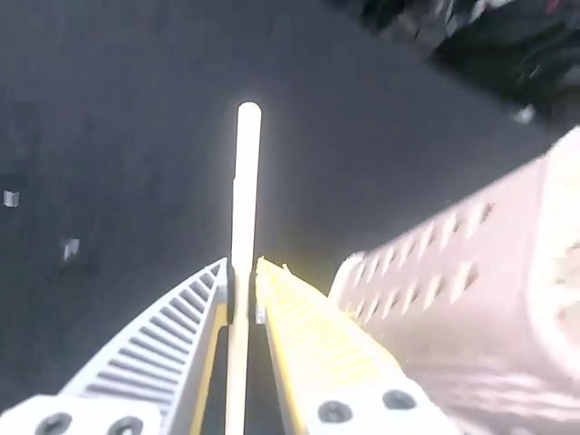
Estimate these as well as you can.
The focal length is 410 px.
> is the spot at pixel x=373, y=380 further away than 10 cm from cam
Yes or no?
No
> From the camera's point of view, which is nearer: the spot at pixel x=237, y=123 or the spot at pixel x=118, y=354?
The spot at pixel x=118, y=354
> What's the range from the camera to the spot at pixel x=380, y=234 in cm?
~29.9 cm
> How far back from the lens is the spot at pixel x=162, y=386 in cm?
~8.2 cm
